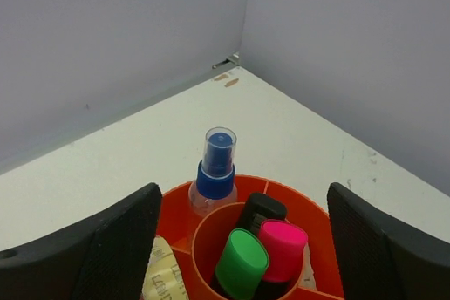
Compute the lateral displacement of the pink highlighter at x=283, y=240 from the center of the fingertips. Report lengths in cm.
right: 2.1 cm
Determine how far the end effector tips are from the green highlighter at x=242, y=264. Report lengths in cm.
3.5 cm
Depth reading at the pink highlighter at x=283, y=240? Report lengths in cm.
17.5 cm
